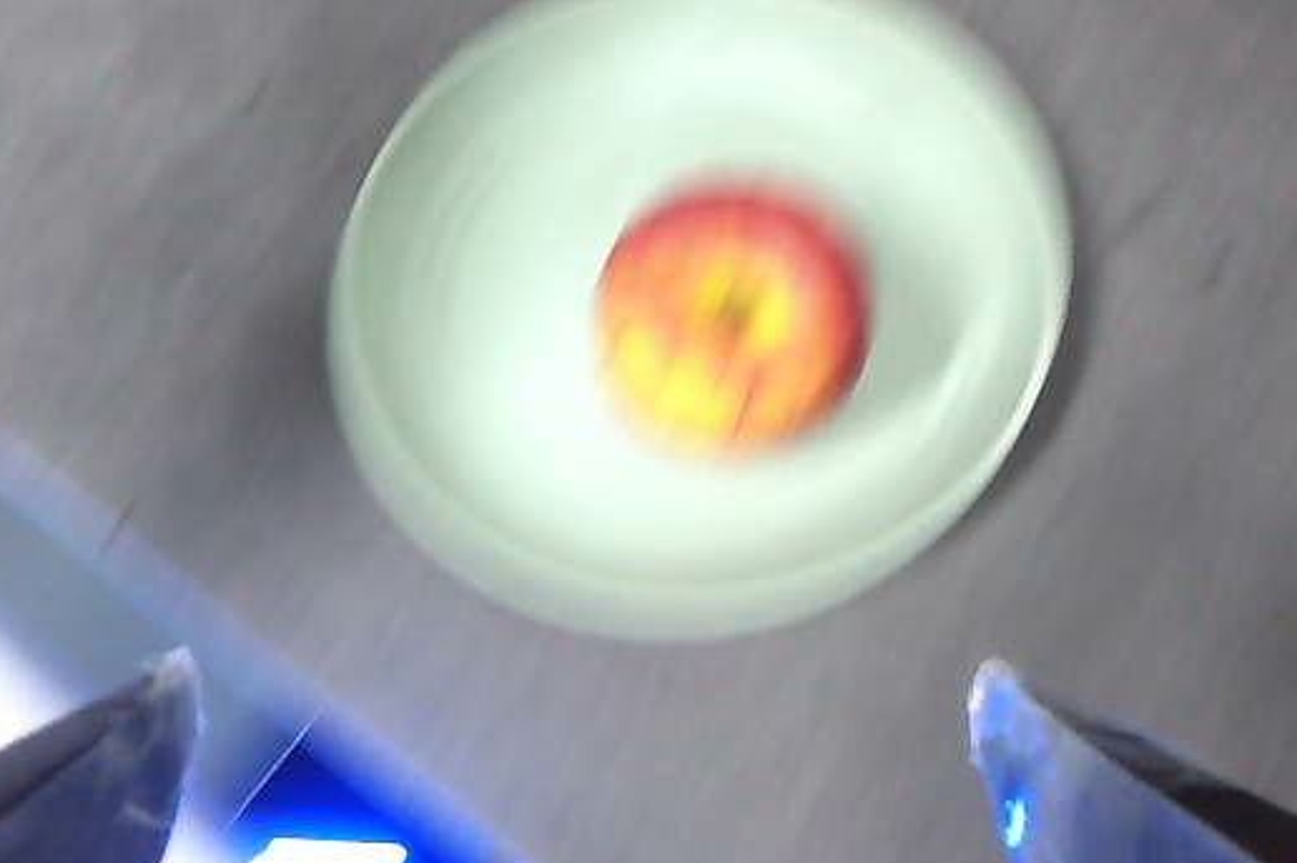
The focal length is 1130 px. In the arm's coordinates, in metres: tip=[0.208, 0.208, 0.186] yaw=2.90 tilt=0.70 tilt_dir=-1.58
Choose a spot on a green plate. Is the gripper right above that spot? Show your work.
Green plate: pixel (661, 71)
Where the gripper would land: (711, 775)
Gap right in the image: about -0.010 m
Gap up in the image: about 0.207 m
Image right, in the arm's axes = (cos(yaw), sin(yaw)) = (cos(2.90), sin(2.90)) = (-0.971, 0.239)
Image up, in the arm's axes = (-sin(yaw), cos(yaw)) = (-0.239, -0.971)
Move = gap right * image right + gap up * image up = -0.010 * (-0.971, 0.239) + 0.207 * (-0.239, -0.971) = (-0.040, -0.203) m
New position = tip + move = (0.208, 0.208) + (-0.040, -0.203) = (0.168, 0.005) m
Length of the move = sqrt((-0.040)^2 + (-0.203)^2) = 0.207 m
Lined up (within 0.02 m)? 0.207 >= 0.02, so no
